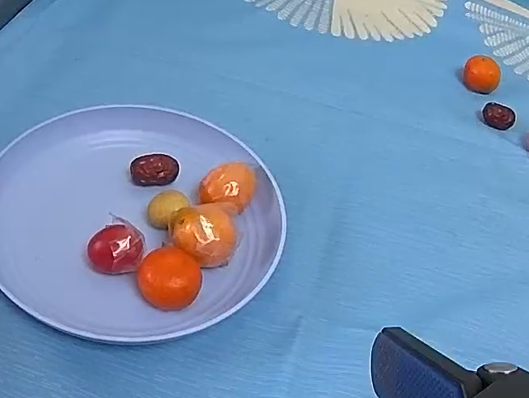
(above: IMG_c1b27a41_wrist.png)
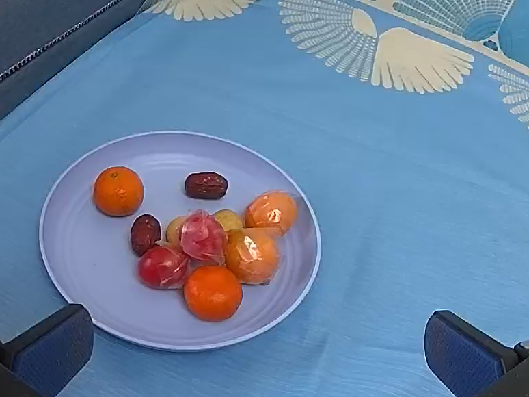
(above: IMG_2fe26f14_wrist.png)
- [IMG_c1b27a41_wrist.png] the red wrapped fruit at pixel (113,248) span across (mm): 36
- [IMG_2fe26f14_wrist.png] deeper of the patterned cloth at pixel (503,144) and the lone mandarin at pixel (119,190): patterned cloth
